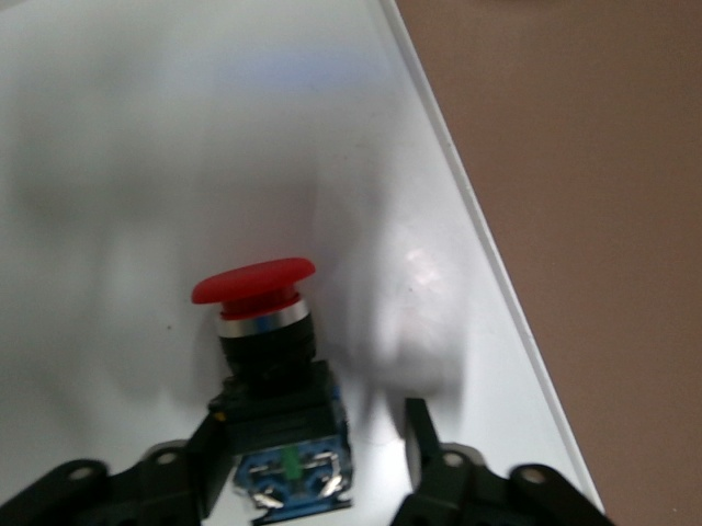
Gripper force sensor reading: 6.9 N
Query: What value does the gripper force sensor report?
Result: The gripper force sensor reports 6.9 N.
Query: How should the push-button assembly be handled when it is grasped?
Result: It should be gripped by the sides of its black body, avoiding pressure on the cap and the exposed metal terminals.
Query: depth of the point at (x=166, y=166)
[meters]
Result: about 0.154 m
Query: I want to know how far the red-capped button at (x=268, y=362) is from the camera. [meters]
Result: about 0.135 m
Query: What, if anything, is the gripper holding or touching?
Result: The left gripper finger appears to be touching the push-button assembly, while the right finger is apart from it.
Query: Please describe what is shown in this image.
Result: The image shows a red mushroom-head push button with a black body and a blue base near two black gripper fingers, above a glossy white surface with a plain brown area to the right.
